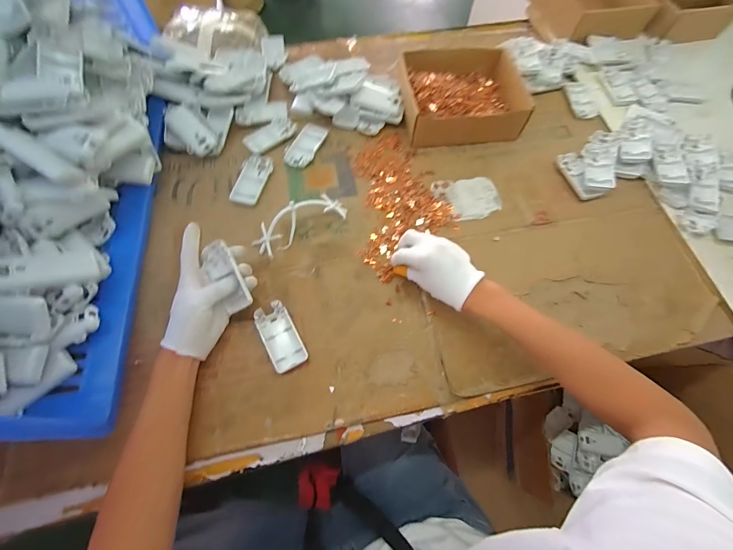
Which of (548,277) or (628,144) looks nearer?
(548,277)

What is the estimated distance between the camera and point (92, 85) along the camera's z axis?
46.0 cm

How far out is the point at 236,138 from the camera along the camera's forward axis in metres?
0.578

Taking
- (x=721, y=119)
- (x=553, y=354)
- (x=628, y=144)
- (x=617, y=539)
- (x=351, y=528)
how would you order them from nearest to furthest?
1. (x=617, y=539)
2. (x=553, y=354)
3. (x=351, y=528)
4. (x=628, y=144)
5. (x=721, y=119)

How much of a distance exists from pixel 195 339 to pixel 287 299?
128mm

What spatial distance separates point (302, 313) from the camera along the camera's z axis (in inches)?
18.58

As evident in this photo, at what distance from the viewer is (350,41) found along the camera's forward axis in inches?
28.04

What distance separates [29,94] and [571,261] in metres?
0.770

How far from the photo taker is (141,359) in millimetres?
440

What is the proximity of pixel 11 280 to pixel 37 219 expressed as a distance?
8.5 cm

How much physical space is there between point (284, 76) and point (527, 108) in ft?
1.506

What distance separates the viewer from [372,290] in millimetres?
489

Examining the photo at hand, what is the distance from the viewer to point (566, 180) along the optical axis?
1.841 ft

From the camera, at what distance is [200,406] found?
415mm

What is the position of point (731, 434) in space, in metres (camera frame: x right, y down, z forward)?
(0.626, 0.273, 0.561)

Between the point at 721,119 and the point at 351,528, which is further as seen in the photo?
the point at 721,119

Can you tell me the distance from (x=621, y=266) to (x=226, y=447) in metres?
0.622

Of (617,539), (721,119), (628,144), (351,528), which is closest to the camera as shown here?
(617,539)

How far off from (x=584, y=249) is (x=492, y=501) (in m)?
0.553

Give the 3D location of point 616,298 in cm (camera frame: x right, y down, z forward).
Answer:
(37.8, 3.5, 49.6)

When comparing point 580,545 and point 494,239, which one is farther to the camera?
point 494,239

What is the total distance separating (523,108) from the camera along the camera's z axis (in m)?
0.559

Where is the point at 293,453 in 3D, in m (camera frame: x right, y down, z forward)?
(-0.091, 0.223, 0.411)
